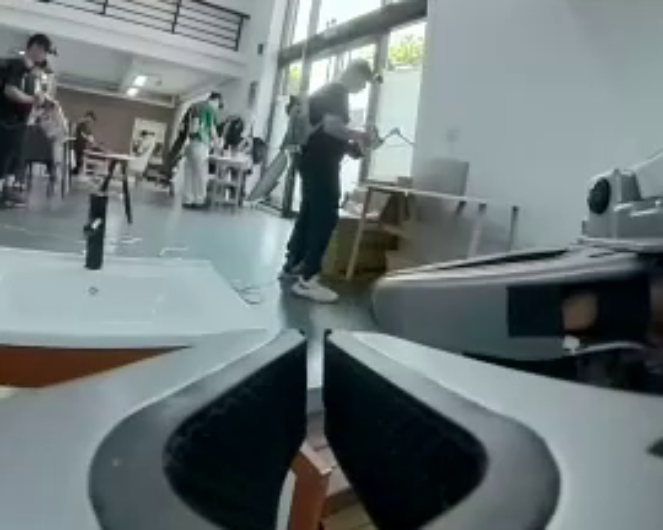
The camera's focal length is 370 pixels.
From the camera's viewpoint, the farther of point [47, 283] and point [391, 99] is point [391, 99].
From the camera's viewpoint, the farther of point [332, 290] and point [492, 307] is point [332, 290].
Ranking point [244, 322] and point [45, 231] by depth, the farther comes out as point [45, 231].
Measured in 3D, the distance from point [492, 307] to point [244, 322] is 0.63 metres.
